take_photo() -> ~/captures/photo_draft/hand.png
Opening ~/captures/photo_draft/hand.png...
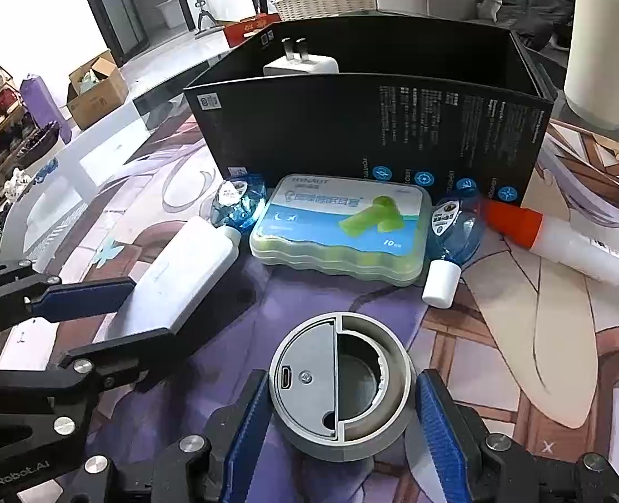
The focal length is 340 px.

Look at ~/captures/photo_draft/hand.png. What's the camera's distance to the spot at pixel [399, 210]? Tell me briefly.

It's 0.149 m away.

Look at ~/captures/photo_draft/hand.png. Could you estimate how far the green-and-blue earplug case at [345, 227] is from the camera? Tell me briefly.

Somewhere near 0.149 m.

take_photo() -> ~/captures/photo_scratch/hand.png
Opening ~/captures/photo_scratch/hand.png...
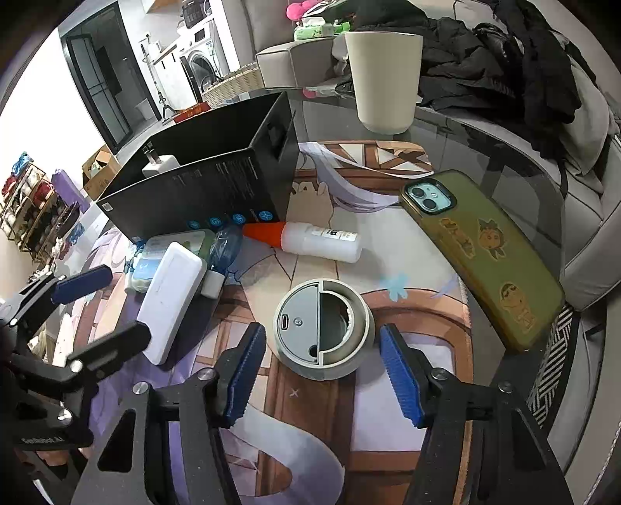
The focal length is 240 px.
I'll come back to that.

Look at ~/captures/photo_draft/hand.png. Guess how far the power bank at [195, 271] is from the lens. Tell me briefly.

That's 0.151 m.

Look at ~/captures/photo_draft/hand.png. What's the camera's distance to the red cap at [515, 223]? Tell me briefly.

The depth is 0.137 m.

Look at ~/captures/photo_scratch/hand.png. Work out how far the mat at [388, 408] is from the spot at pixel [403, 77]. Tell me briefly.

Best guess: 0.279 m.

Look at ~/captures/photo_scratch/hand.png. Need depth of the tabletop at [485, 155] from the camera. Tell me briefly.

0.221 m or so.

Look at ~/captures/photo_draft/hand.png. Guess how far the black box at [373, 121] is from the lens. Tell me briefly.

I'd estimate 0.142 m.

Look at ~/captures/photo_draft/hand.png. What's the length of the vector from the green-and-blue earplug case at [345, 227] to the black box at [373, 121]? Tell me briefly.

Estimated: 0.049 m.

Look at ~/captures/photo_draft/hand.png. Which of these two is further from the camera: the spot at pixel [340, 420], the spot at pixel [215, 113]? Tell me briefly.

The farther one is the spot at pixel [215, 113].

